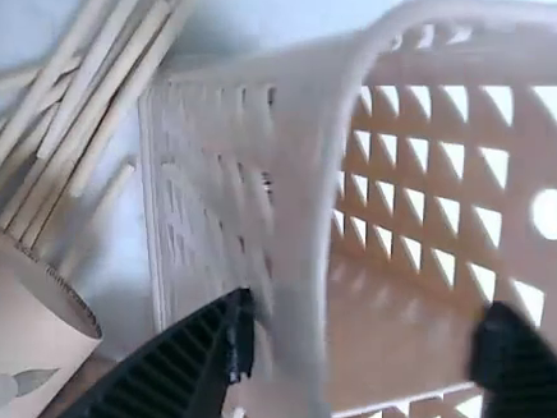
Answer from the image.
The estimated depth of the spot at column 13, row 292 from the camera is 18 centimeters.
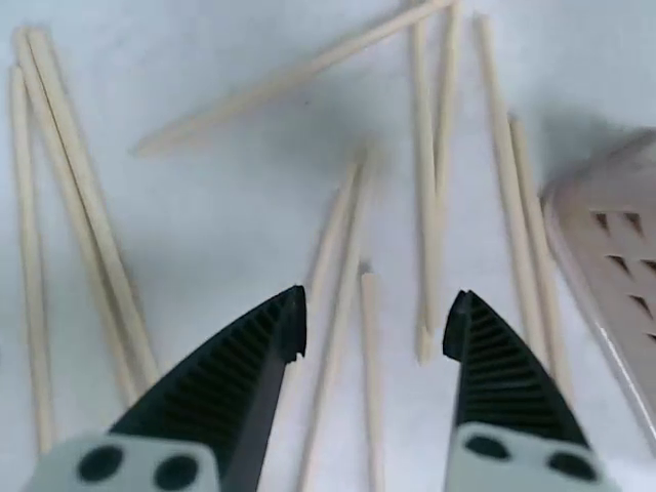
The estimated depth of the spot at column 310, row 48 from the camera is 19 centimeters.
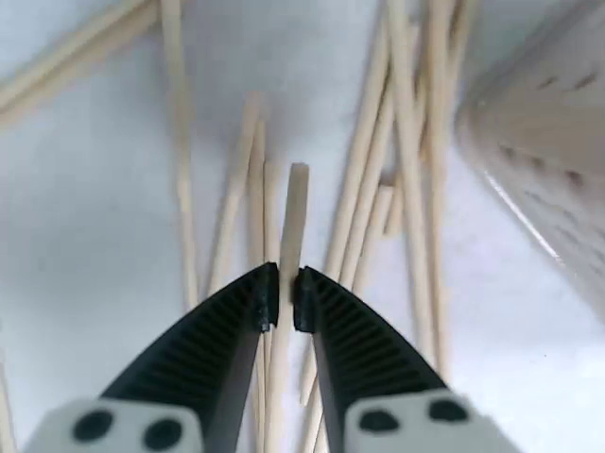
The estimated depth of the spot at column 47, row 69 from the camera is 15 centimeters.
